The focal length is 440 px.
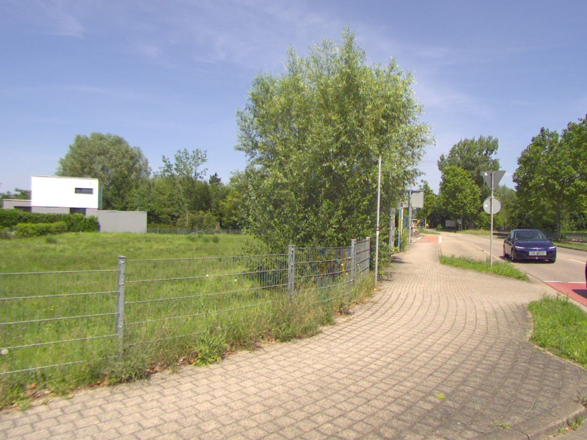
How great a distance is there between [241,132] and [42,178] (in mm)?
51802

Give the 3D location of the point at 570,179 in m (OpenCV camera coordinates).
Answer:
(30.74, -4.36, 47.87)

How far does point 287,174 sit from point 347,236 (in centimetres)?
251

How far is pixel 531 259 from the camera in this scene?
20.4m

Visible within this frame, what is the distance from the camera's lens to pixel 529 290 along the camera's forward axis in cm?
1105

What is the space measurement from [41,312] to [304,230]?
20.7 ft

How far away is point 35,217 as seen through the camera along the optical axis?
173ft

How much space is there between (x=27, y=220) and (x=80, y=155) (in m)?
26.9

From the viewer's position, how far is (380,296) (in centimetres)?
863

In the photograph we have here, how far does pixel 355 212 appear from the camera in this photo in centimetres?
1218

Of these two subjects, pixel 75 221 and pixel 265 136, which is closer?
pixel 265 136

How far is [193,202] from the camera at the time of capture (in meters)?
78.4

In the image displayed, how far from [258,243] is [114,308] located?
354cm

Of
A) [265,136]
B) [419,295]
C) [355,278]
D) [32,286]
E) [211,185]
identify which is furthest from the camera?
[211,185]

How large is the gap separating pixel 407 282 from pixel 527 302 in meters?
2.99

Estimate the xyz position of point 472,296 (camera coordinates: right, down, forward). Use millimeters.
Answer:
(3740, 1536, 9044)

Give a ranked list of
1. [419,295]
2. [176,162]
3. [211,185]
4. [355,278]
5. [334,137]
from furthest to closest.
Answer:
[211,185] → [176,162] → [334,137] → [419,295] → [355,278]

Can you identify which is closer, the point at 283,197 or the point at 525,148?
the point at 283,197

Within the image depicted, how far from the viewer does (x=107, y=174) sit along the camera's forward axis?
253 ft

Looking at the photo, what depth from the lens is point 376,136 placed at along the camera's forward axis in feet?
37.8

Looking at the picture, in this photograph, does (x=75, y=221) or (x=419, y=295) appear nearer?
(x=419, y=295)

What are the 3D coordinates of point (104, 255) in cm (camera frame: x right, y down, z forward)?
(-1159, 210, 2756)

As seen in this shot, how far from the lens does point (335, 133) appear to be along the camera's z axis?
11255mm
